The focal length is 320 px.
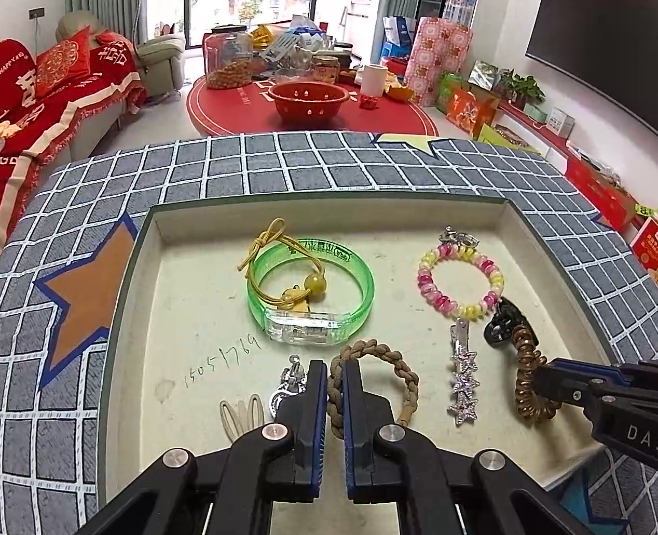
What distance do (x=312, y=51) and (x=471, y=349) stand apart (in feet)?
3.824

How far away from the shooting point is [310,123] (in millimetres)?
646

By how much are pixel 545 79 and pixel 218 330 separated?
2527mm

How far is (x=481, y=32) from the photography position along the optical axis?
1.815 m

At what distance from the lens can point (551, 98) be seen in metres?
1.595

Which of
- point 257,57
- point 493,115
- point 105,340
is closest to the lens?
point 105,340

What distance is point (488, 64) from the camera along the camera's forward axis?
1965 mm

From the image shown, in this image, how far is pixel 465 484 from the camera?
0.181 ft

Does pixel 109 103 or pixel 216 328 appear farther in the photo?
pixel 109 103

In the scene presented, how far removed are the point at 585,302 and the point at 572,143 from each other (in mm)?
2041

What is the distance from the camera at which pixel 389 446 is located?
0.067 meters

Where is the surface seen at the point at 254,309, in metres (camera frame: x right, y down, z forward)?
(-0.041, 0.023, 0.173)

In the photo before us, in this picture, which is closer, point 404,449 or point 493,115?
point 404,449

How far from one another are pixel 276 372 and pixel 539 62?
8.505 feet

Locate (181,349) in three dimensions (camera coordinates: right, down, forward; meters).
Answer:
(-0.082, 0.045, 0.161)

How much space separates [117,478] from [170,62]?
7.913 feet

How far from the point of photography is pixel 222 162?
0.306 m

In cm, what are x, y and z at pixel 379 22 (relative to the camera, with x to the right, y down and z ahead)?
(47.7, -246.4, 248.7)

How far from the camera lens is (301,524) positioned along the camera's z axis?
0.107m

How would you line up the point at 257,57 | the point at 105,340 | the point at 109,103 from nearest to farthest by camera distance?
1. the point at 105,340
2. the point at 257,57
3. the point at 109,103

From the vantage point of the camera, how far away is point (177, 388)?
14.5 centimetres

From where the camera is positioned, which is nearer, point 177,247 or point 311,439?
point 311,439

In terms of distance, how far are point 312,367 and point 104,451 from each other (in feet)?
0.320
